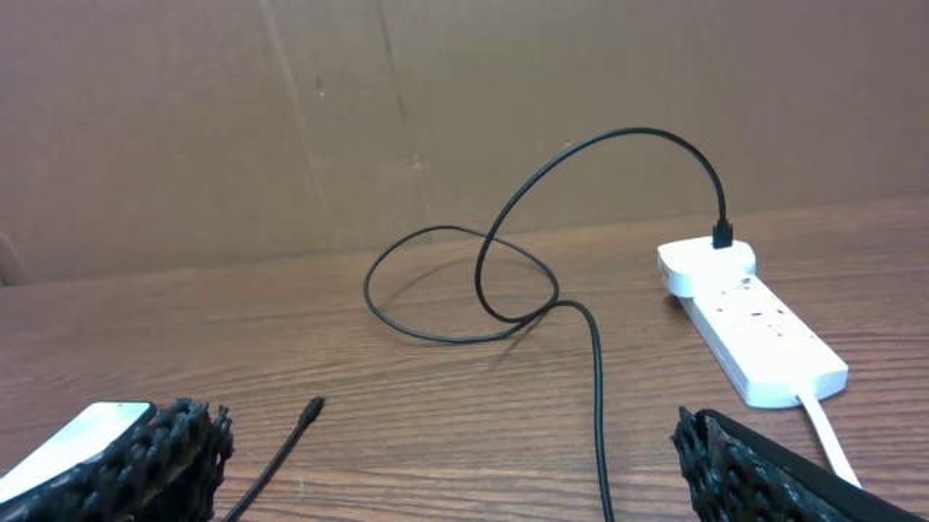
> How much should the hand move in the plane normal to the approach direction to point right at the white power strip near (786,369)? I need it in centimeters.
right: 21.0cm, then down: 12.0cm
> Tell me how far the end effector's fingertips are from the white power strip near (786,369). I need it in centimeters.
approximately 29.9cm
